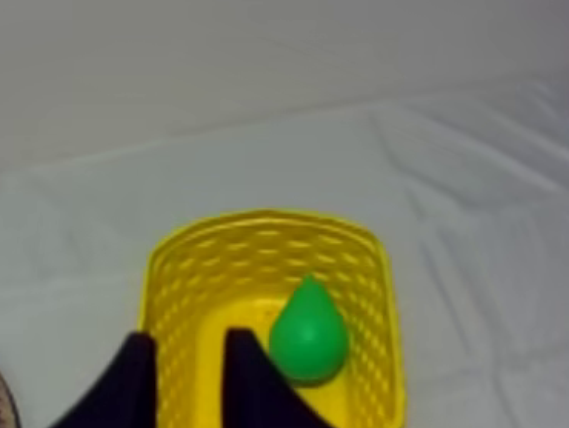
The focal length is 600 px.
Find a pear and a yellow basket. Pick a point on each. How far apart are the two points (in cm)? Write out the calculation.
Pear: at (308, 334), depth ≈ 44.3 cm
Yellow basket: at (379, 337), depth ≈ 41.1 cm
Difference in the image plane ≈ 4.7 cm
Depth difference = 44.3 − 41.1 = 3.2 cm
Distance = √(difference in the image plane² + depth difference²) = √(4.7² + 3.2²) = 5.7 cm
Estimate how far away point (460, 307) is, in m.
0.496
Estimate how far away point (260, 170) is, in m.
0.635
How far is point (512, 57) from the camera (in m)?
0.671
